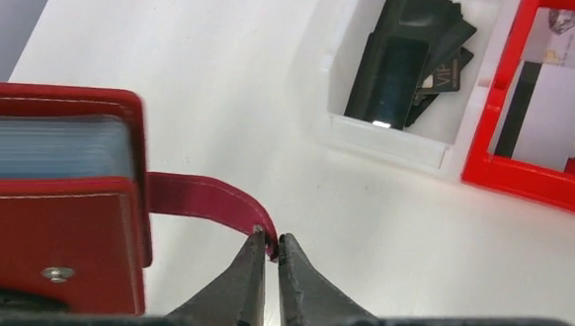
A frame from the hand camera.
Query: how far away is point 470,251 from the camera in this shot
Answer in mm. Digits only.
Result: 331
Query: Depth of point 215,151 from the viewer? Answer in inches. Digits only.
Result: 16.6
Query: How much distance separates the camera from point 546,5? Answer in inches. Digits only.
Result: 13.9
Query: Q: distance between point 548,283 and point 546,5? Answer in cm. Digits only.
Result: 21.8
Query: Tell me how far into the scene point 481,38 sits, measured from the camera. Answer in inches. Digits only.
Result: 14.8
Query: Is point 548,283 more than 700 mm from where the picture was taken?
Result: No.
